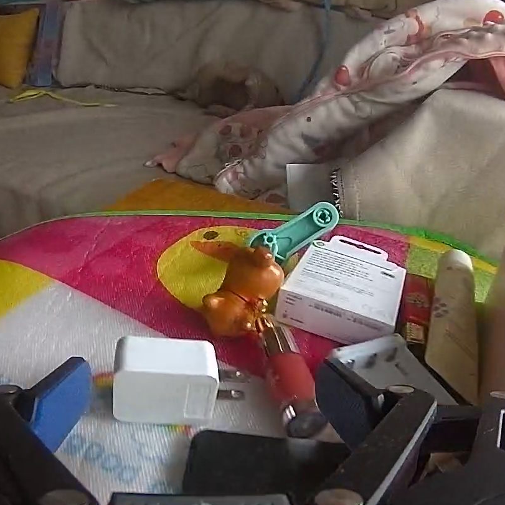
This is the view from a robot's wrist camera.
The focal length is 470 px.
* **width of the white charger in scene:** 0.04 m
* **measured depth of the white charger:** 0.18 m
